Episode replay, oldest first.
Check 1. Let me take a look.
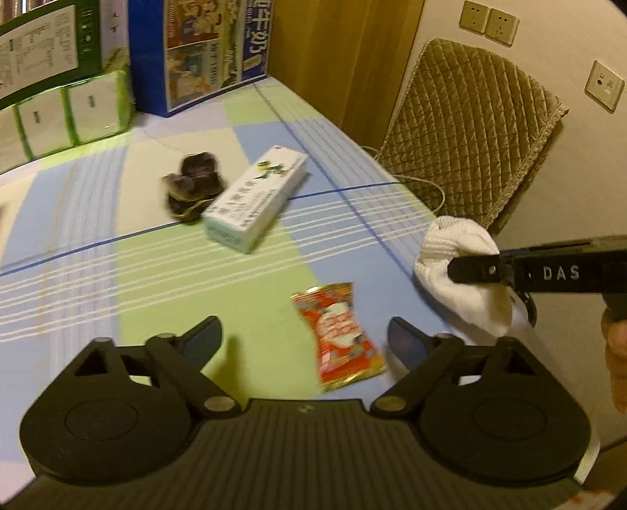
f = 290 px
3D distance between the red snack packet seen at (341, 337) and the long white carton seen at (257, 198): 12.8 centimetres
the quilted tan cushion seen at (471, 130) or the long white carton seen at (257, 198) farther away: The quilted tan cushion
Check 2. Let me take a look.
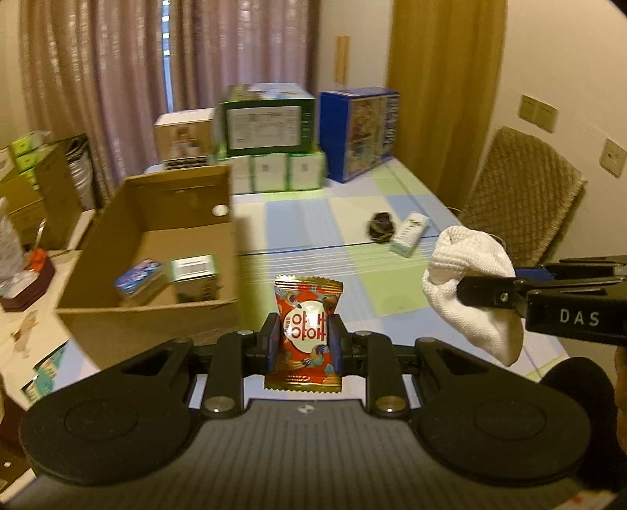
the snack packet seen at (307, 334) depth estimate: 13.2 centimetres
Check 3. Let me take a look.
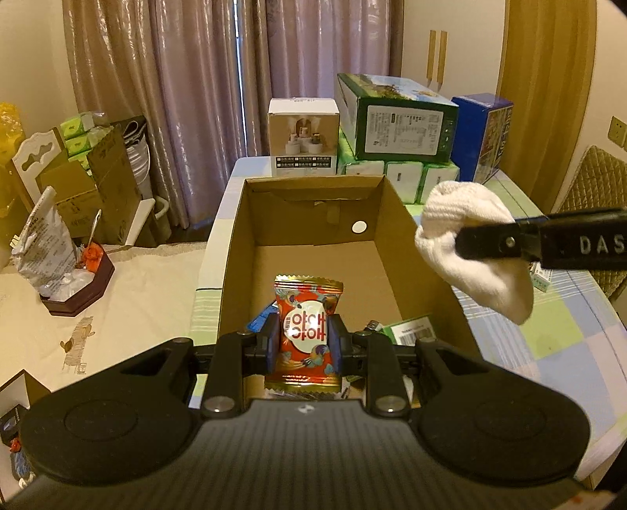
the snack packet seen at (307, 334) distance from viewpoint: 13.3 centimetres
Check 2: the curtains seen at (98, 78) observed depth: 110.4 centimetres
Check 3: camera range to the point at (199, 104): 135.7 centimetres
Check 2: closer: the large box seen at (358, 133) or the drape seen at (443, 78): The large box
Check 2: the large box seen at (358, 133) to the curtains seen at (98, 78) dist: 149.1 centimetres
